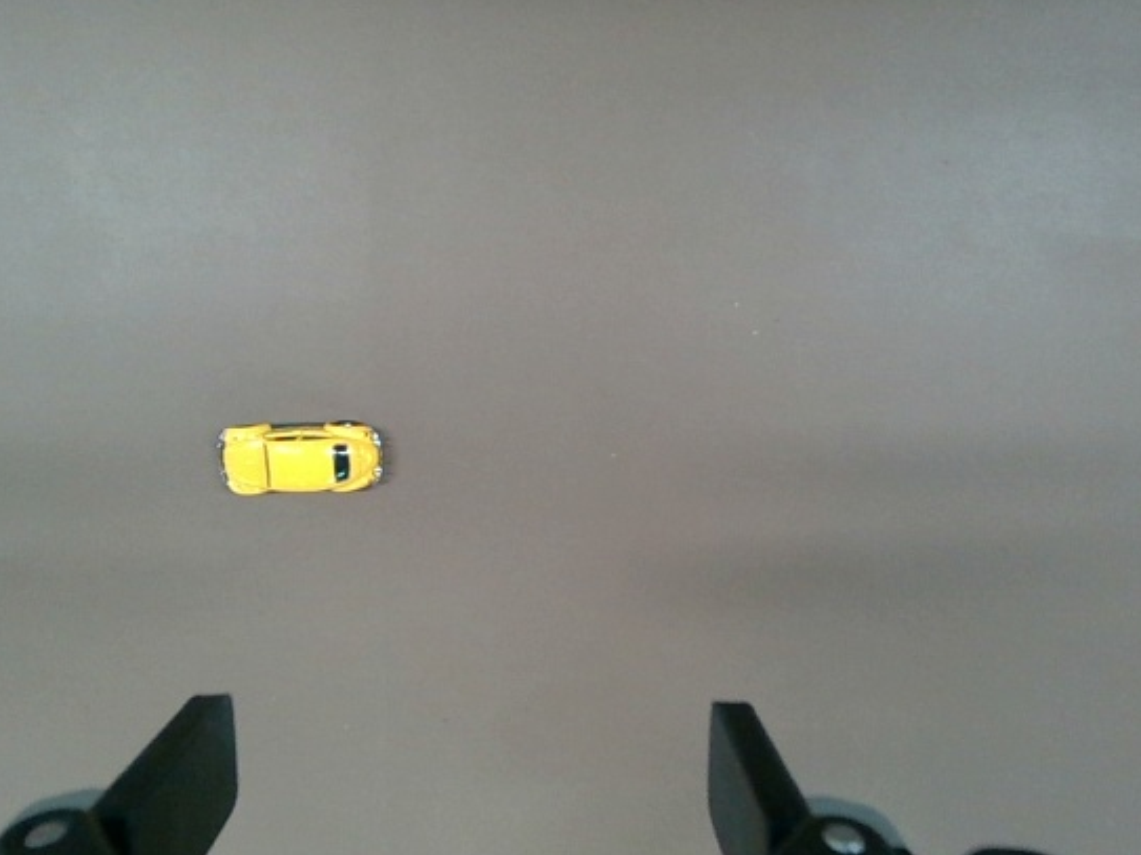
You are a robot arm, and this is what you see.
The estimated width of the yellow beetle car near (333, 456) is 4.3 cm.
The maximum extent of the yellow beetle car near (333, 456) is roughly 10.7 cm.
